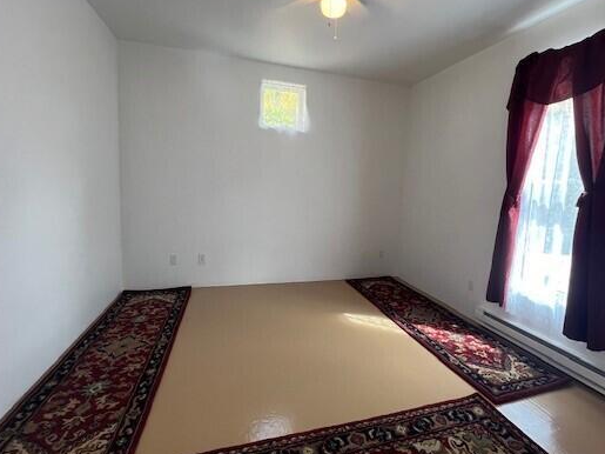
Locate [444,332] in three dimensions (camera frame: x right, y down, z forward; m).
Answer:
(1.24, 0.90, 2.70)

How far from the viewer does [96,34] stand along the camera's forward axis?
2696mm

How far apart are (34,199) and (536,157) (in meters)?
3.35

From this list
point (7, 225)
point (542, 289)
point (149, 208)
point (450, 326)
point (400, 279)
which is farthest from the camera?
point (400, 279)

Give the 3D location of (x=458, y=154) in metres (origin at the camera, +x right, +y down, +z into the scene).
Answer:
(1.62, -0.74, 3.14)

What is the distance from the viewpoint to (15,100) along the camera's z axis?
1713 mm

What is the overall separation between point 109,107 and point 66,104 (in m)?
0.87

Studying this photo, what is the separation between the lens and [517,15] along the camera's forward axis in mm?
2212

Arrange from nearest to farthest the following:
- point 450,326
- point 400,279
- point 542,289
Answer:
point 542,289 → point 450,326 → point 400,279

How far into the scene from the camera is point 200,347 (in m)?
2.45

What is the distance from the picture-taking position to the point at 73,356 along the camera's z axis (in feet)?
7.49

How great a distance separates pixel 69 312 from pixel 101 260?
651mm

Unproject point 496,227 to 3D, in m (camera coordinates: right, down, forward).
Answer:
(1.71, 0.00, 2.69)

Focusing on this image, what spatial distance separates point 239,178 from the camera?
3624 mm

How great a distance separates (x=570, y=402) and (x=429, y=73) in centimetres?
328

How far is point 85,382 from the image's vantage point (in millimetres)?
2023

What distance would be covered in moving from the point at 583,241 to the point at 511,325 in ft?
3.09

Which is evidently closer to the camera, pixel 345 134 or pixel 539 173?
pixel 539 173

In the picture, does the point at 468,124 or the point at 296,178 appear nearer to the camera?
the point at 468,124

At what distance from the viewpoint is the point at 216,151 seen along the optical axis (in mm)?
3519

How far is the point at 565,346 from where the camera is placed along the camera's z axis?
6.87 feet

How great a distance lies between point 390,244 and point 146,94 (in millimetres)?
3324
